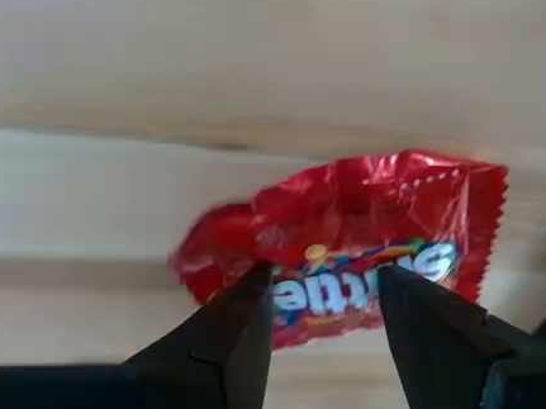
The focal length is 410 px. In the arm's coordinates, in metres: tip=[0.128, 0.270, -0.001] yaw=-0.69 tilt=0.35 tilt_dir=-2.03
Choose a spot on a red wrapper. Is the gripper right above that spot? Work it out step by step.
Red wrapper: pixel (370, 210)
Going straight down, the gripper lands at: (331, 263)
Offset right in the image ≈ 0.009 m
Offset up in the image ≈ 0.015 m
Image right, in the arm's axes = (cos(yaw), sin(yaw)) = (cos(-0.69), sin(-0.69)) = (0.771, -0.637)
Image up, in the arm's axes = (-sin(yaw), cos(yaw)) = (0.637, 0.771)
Move = offset right × image right + offset up × image up = 0.009 × (0.771, -0.637) + 0.015 × (0.637, 0.771) = (0.016, 0.006) m
Target = tip + move = (0.128, 0.270) + (0.016, 0.006) = (0.144, 0.276) m
Length of the move = √(0.016² + 0.006²) = 0.017 m
Lined up (within 0.02 m)? 0.017 < 0.02, so yes
